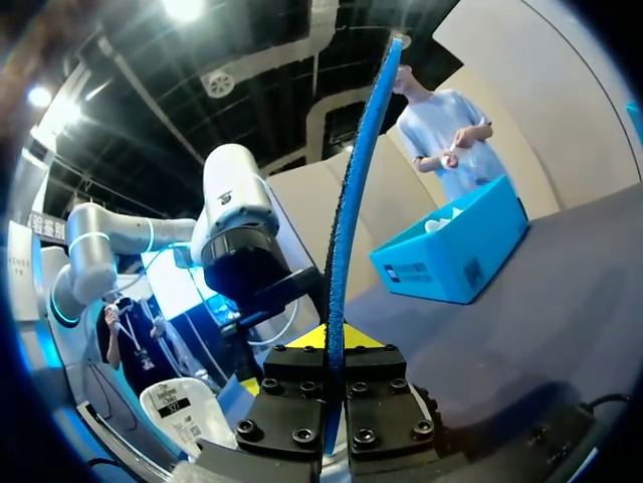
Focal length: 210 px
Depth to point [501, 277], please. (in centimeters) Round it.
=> 29 centimeters
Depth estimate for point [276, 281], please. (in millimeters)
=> 204 millimeters
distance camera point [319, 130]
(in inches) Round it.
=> 169 inches
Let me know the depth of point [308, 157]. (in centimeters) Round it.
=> 481 centimeters
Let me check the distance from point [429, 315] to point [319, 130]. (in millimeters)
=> 4843 millimeters
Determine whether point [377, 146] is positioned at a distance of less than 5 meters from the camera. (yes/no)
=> yes
